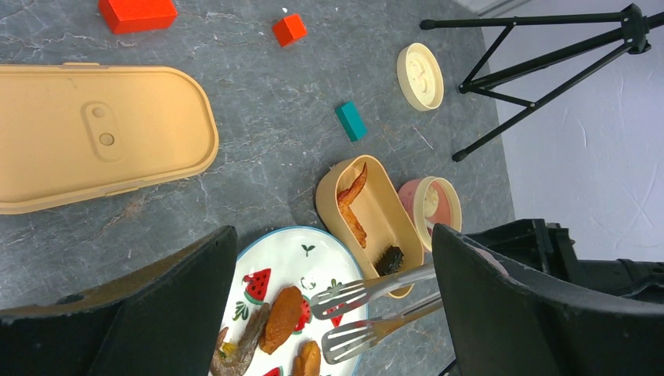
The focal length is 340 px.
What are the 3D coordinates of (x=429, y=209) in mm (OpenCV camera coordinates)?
(142, 32, 521)

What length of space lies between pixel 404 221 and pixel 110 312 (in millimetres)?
432

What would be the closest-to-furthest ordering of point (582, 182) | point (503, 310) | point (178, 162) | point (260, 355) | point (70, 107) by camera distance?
point (503, 310) → point (70, 107) → point (178, 162) → point (260, 355) → point (582, 182)

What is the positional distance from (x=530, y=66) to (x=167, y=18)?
587mm

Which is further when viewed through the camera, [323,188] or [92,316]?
[323,188]

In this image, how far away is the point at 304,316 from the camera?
1.211 feet

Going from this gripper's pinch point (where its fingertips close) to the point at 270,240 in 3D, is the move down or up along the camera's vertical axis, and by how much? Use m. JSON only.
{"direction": "down", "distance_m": 0.034}

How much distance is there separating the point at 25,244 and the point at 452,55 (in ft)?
2.441

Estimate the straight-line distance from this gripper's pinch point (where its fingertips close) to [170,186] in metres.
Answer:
0.212

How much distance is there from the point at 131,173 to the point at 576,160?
881 millimetres

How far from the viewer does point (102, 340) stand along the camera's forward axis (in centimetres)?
6.3

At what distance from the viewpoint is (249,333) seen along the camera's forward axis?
32.2 cm

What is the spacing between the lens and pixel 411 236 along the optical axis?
19.00 inches

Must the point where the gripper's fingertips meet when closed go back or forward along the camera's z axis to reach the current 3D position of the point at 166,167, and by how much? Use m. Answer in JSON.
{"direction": "forward", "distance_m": 0.144}

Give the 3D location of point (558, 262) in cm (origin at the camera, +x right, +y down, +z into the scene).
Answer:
(18.0, 6.0, 27.4)

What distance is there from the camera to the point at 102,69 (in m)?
0.265

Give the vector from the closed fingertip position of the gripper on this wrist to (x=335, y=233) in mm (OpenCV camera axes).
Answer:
(0, 35, 255)

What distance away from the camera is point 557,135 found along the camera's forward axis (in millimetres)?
796

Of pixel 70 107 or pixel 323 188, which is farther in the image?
pixel 323 188

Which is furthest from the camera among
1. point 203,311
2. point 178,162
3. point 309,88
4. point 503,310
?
point 309,88

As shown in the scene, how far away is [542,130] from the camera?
81.8 cm

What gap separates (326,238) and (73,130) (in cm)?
25.4

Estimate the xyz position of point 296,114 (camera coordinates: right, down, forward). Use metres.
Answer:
(-0.050, -0.090, 0.409)

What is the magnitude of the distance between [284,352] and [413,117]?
1.372 ft

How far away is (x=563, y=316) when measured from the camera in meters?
0.062

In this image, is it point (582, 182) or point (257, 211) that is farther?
point (582, 182)

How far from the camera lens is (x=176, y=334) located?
0.092 metres
